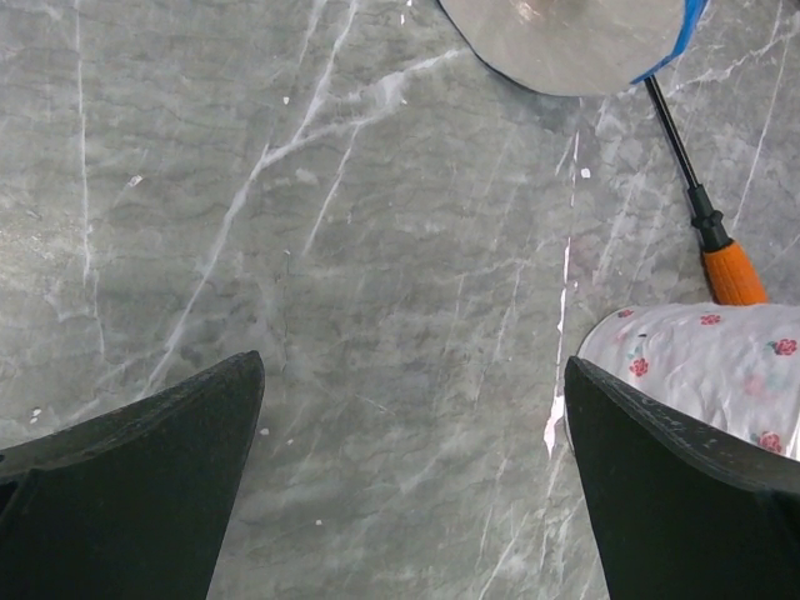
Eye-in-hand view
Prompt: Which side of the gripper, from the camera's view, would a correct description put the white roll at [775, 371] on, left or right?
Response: right

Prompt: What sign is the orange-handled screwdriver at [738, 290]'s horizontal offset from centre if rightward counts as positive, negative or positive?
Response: positive

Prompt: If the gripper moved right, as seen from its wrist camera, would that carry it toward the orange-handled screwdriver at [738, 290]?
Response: yes

